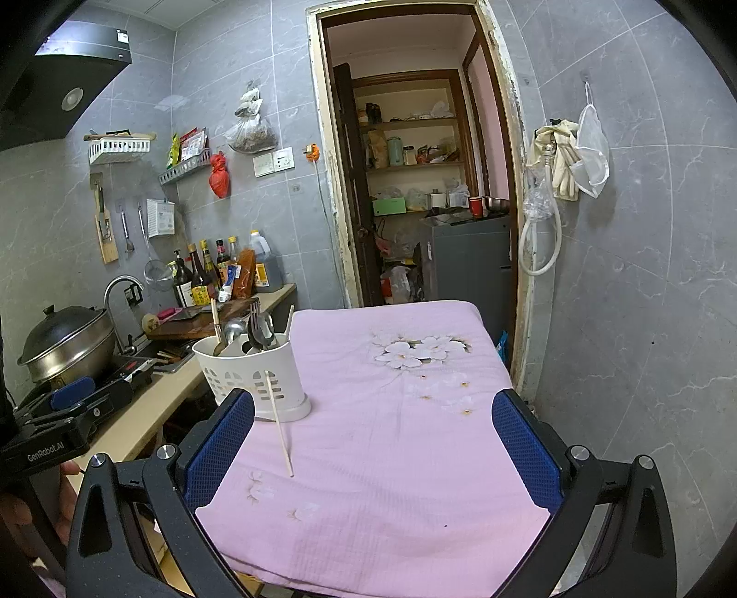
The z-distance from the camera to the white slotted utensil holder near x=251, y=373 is 376 millimeters.
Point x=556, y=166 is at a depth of 646 millimeters.
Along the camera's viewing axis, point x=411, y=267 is 2074 millimeters out.
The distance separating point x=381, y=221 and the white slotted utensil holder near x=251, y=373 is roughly 1977 millimeters.
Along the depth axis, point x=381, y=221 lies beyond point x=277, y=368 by 1789 millimeters.
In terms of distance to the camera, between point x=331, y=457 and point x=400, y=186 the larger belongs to point x=400, y=186.
